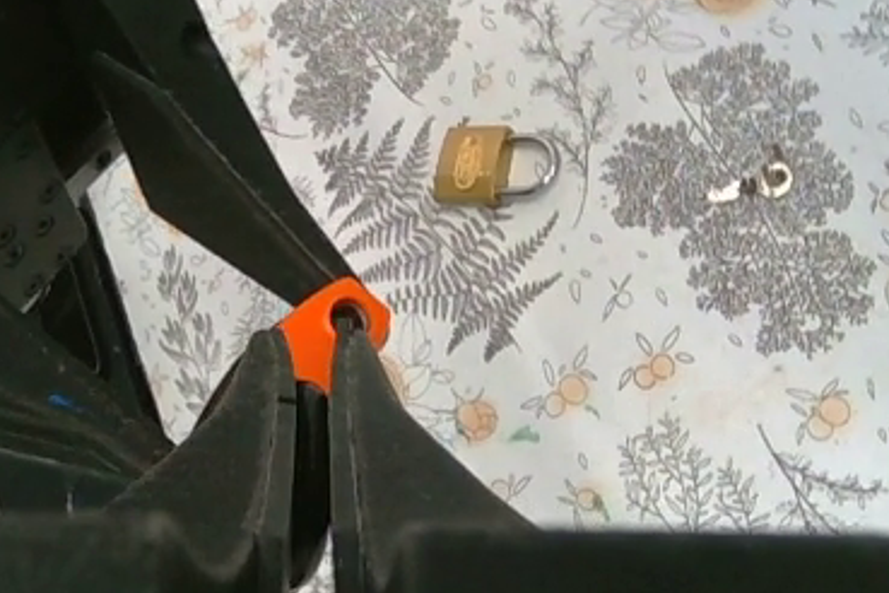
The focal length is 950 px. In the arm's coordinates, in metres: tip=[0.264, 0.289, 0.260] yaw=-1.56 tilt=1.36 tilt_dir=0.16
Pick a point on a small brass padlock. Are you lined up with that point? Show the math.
Small brass padlock: pixel (480, 150)
Going straight down, the gripper lands at: (723, 526)
Offset right in the image ≈ -0.075 m
Offset up in the image ≈ 0.168 m
Image right, in the arm's axes = (cos(yaw), sin(yaw)) = (cos(-1.56), sin(-1.56)) = (0.011, -1.000)
Image up, in the arm's axes = (-sin(yaw), cos(yaw)) = (1.000, 0.011)
Move = offset right · image right + offset up · image up = -0.075 · (0.011, -1.000) + 0.168 · (1.000, 0.011) = (0.167, 0.077) m
Goal = tip + move = (0.264, 0.289) + (0.167, 0.077) = (0.431, 0.366) m
Length of the move = √(0.167² + 0.077²) = 0.184 m
Lined up (within 0.02 m)? 0.184 ≥ 0.02, so no
